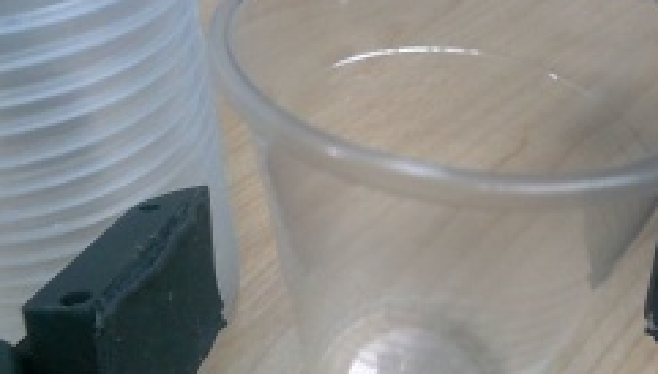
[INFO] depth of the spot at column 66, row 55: 9.2 centimeters.
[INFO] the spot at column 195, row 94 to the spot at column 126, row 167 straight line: 2.1 centimeters.
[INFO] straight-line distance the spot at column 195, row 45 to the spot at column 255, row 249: 7.5 centimeters.
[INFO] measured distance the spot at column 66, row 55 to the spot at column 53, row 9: 0.7 centimeters.
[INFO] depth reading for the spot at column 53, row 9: 8.9 centimeters.
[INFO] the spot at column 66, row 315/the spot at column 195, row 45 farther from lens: The spot at column 195, row 45.
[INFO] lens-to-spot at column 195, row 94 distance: 11.9 centimeters.
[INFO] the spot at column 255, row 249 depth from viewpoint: 17.7 centimeters.
